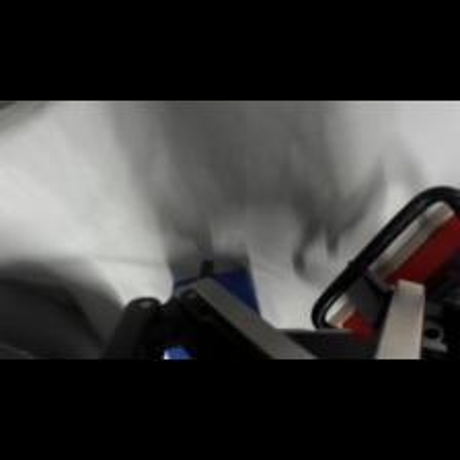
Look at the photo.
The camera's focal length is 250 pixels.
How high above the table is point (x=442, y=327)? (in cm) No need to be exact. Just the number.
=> 7
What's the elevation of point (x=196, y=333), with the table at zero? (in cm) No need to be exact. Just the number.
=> 7
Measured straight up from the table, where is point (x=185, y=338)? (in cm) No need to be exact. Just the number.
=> 7
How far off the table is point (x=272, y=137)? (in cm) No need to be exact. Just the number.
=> 0
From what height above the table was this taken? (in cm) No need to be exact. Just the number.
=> 15
